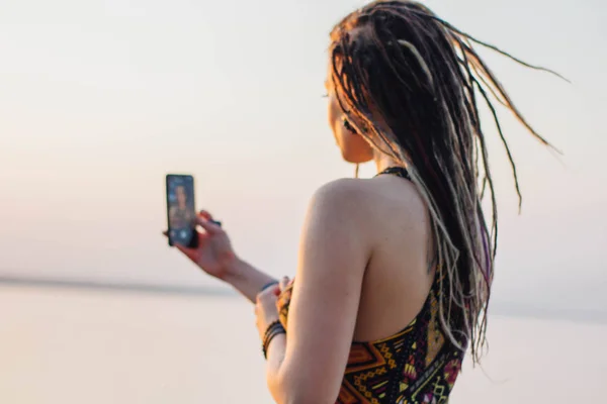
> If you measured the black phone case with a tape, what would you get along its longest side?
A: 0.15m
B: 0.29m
A
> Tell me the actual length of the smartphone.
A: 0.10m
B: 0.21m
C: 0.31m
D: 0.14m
D
